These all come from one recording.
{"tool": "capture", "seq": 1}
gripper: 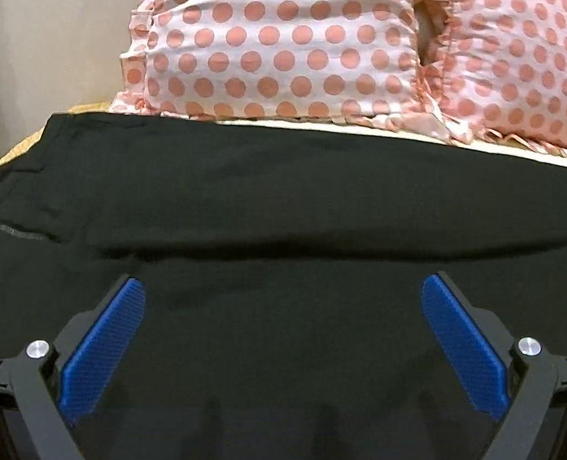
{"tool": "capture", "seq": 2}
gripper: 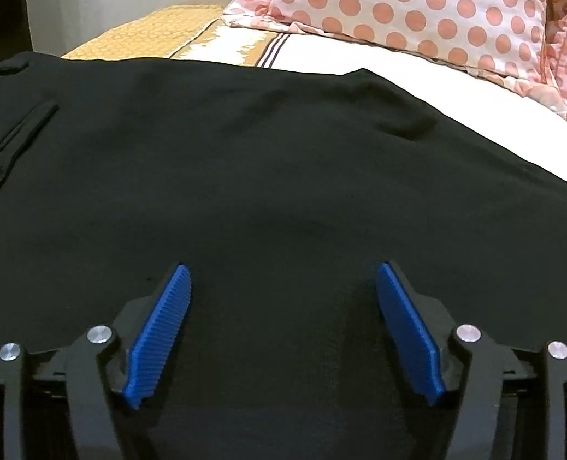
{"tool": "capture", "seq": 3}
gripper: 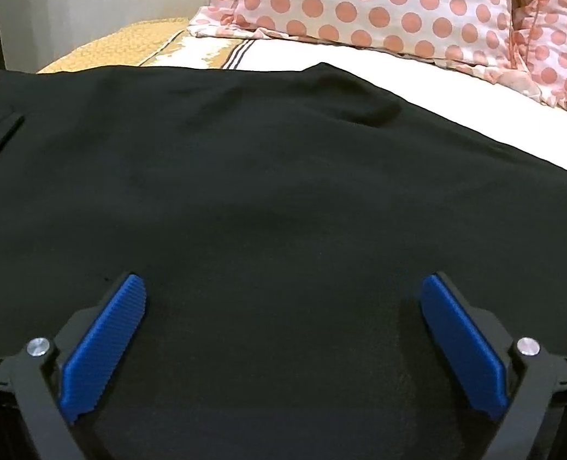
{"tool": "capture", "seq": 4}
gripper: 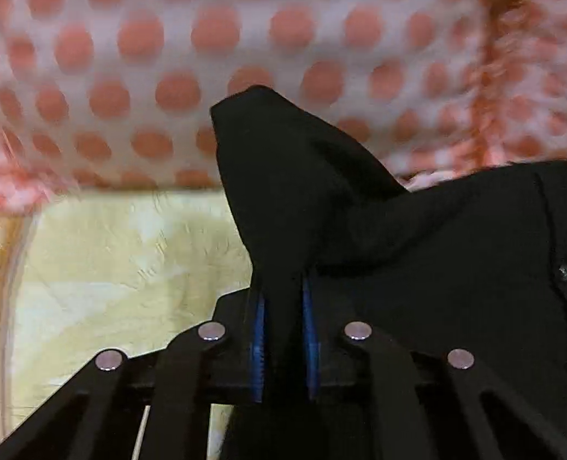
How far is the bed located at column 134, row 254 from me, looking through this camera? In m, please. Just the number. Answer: 0.215
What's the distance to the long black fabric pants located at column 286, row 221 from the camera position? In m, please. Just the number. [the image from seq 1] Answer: 0.249
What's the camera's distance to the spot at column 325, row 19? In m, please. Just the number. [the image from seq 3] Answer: 0.366
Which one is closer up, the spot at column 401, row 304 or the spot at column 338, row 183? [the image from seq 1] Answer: spot at column 401, row 304
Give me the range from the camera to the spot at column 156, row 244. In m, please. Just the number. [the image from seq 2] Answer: 0.121
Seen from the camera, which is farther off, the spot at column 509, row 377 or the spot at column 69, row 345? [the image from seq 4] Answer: spot at column 69, row 345
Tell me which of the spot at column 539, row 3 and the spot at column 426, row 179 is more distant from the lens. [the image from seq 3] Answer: spot at column 539, row 3
